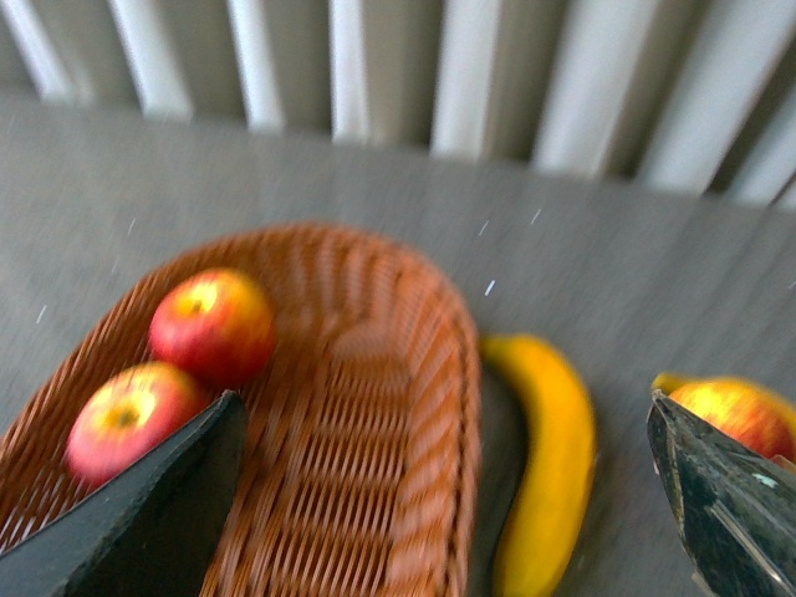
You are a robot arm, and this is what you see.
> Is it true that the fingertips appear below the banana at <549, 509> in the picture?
No.
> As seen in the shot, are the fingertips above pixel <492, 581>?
Yes.
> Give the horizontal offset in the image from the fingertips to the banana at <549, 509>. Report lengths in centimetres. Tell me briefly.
7.4cm right or so.
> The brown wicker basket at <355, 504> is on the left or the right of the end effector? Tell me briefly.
Left, judging by the image.
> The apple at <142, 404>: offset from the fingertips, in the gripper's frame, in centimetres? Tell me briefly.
Shift 14.1cm left, 10.3cm down and 11.9cm forward.
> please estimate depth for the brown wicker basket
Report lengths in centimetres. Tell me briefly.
The camera is 28.4cm from the brown wicker basket.
